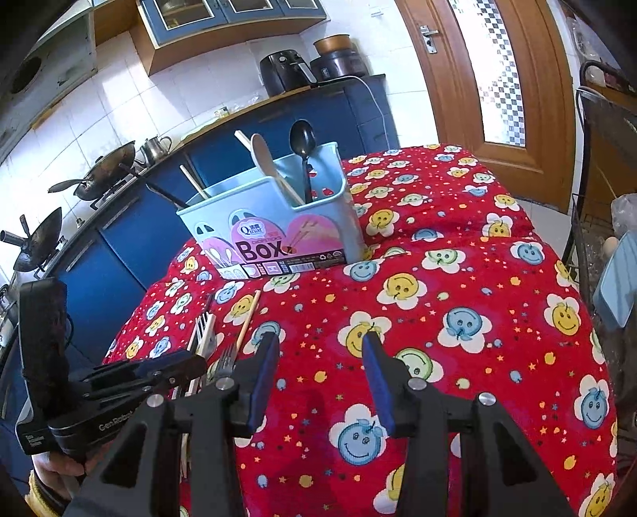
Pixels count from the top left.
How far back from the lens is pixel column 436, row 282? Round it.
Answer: Roughly 0.18 m
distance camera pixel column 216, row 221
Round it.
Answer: Roughly 0.24 m
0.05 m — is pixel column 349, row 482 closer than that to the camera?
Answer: No
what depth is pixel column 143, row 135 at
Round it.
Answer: Roughly 0.83 m
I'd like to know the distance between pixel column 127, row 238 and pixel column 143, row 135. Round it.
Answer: Roughly 0.68 m
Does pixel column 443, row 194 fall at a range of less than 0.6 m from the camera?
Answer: Yes
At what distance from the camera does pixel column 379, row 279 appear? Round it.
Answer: Roughly 0.21 m
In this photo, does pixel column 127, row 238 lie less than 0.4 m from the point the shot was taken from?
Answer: No
